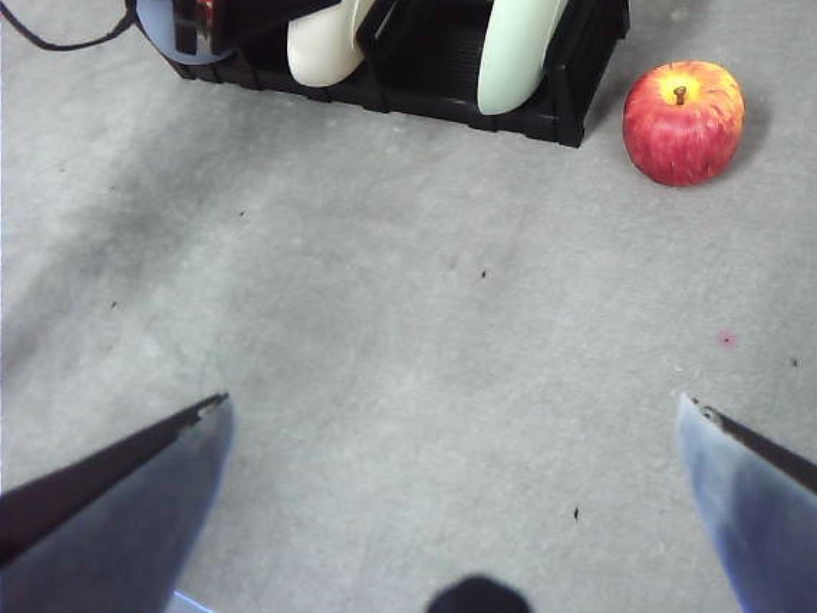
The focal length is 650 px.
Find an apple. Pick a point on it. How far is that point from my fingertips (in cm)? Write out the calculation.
Where the fingertips would meet: at (470, 411), depth ≈ 13.4 cm
Apple: at (685, 122), depth ≈ 37.7 cm
Forward = object depth - fingertip depth = 37.7 - 13.4 = 24.3 cm
Right of the fingertips ≈ 12.5 cm
Down from the fingertips ≈ -12.1 cm
Total distance = √(forward² + right² + down²) = √(24.3² + 12.5² + (-12.1)²) = 29.9 cm
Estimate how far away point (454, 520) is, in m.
0.373
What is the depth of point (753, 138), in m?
0.431
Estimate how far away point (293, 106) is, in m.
0.560
